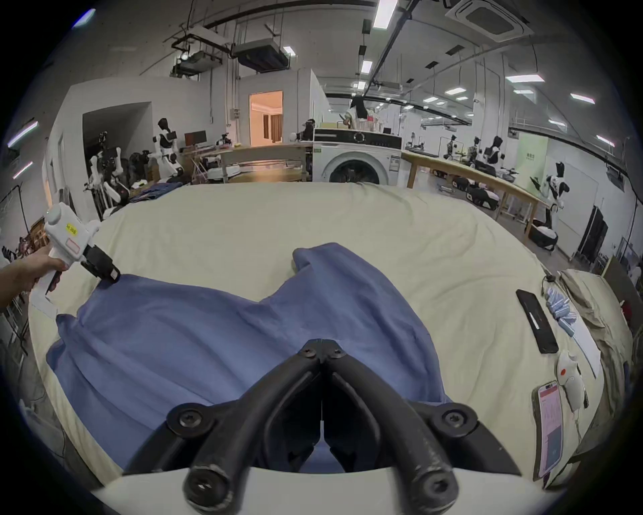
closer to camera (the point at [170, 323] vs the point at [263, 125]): the point at [170, 323]
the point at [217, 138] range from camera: 448.3 cm
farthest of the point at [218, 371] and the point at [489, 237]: the point at [489, 237]
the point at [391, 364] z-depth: 18.0 cm
